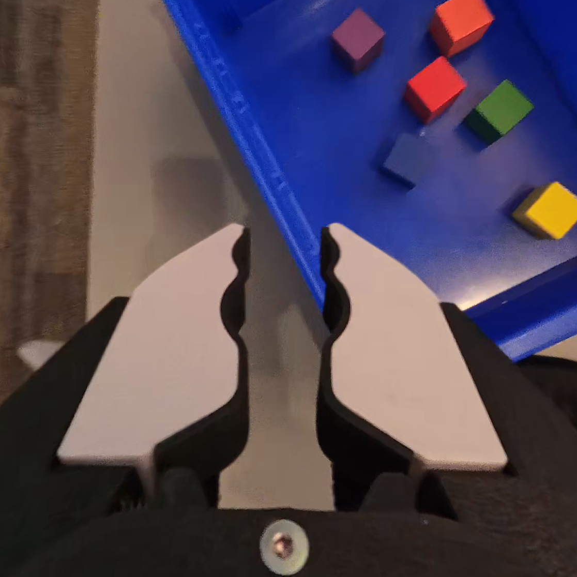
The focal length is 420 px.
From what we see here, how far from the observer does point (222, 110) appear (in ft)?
0.631

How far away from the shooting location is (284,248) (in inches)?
11.62

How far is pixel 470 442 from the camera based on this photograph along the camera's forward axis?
68mm

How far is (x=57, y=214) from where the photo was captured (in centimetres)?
108.7

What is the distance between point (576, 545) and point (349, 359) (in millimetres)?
41

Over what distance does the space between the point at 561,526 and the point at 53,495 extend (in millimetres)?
69

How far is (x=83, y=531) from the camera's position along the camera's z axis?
5.3 cm

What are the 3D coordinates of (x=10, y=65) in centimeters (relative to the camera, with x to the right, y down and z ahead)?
(-74.9, -61.0, 107.2)

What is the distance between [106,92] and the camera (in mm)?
302

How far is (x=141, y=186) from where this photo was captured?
305mm

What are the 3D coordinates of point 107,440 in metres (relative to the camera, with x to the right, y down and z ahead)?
(-0.028, 0.023, 0.067)

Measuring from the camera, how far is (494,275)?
0.911 feet

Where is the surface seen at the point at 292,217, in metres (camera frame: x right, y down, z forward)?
(0.002, -0.040, 0.224)

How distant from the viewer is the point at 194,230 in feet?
0.993
